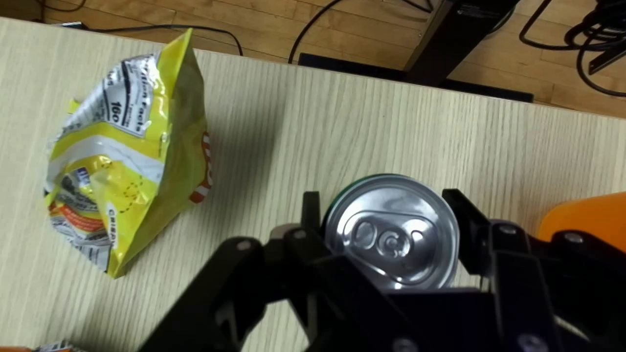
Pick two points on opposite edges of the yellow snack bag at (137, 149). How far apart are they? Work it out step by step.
Physical size ~ 12.2 cm
Edge pixels: (54, 228), (203, 88)
Size in pixels = sqrt((203 - 54)**2 + (228 - 88)**2) = 204 px
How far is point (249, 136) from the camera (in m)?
0.264
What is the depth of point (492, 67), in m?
1.054
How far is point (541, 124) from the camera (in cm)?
26.3
